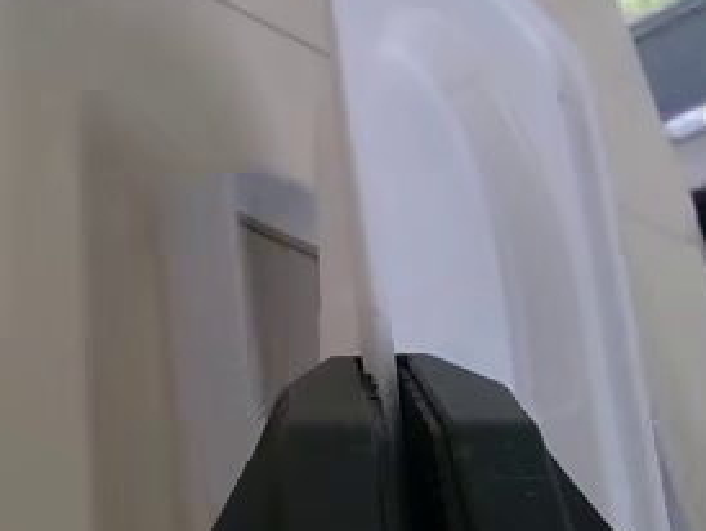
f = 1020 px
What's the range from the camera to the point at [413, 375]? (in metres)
0.090 m
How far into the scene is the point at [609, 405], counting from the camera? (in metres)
0.214 m
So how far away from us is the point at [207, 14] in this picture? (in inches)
10.0 in
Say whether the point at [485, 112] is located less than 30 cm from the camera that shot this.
Yep
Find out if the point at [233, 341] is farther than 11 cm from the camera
Yep
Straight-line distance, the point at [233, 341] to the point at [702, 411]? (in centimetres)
39.9 cm
